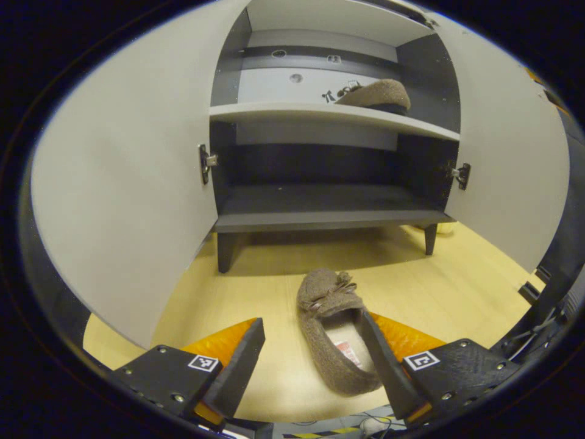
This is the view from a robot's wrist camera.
Find the difference in distance from the camera, point x=172, y=247 versus point x=406, y=347. Measure in m.
around 0.103 meters

Find the difference in distance from the camera, point x=374, y=178 versus point x=243, y=224. Measure in m.
around 0.281 meters

Find the difference in distance from the camera, point x=301, y=338 versus point x=161, y=140. Measure in m.
around 0.077 meters

What's the distance to point x=392, y=152 from the camera position in m?
around 0.539 meters

Based on this photo, what's the distance between point x=161, y=140 and point x=172, y=247 in m?
around 0.125 meters

How far is point x=301, y=338 away from point x=406, y=347 in m?
around 0.188 meters

Now find how far point x=392, y=152 is from point x=374, y=178. Measure in m.
around 0.121 meters

